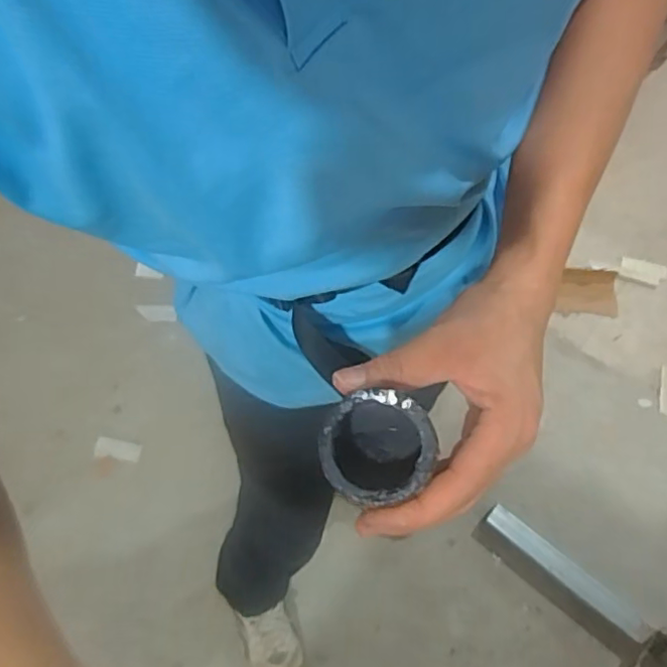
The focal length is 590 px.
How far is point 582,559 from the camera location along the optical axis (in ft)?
3.902

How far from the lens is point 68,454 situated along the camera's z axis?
130.3 centimetres

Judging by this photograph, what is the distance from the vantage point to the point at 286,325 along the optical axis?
0.482 metres

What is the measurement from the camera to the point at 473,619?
3.904 feet

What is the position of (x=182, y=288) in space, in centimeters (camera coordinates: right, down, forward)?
(-13.7, -4.1, 53.4)

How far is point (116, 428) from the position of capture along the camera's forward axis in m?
1.373

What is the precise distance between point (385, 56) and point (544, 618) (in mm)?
1226

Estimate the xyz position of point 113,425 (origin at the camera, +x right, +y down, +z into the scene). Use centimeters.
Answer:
(-51.4, 21.5, 137.4)

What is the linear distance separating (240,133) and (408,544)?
3.713 ft

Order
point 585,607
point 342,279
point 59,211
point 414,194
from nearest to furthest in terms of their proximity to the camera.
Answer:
point 59,211 → point 414,194 → point 342,279 → point 585,607

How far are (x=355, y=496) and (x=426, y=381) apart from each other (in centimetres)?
6.9

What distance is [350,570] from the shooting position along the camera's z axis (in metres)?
1.203

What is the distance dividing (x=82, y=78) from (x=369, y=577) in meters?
1.157

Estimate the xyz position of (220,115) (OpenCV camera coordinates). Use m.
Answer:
(-0.050, -0.095, 0.258)

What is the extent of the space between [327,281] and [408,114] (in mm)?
147

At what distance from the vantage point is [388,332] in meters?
0.506

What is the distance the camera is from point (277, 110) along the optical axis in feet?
0.858

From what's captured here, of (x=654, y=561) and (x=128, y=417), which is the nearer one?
(x=654, y=561)

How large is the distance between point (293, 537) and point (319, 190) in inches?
22.68

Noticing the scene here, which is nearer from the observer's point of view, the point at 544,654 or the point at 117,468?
the point at 544,654

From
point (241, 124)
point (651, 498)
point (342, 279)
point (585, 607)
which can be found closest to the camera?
point (241, 124)

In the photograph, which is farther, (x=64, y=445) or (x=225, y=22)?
(x=64, y=445)

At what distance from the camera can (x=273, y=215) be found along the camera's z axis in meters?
0.310
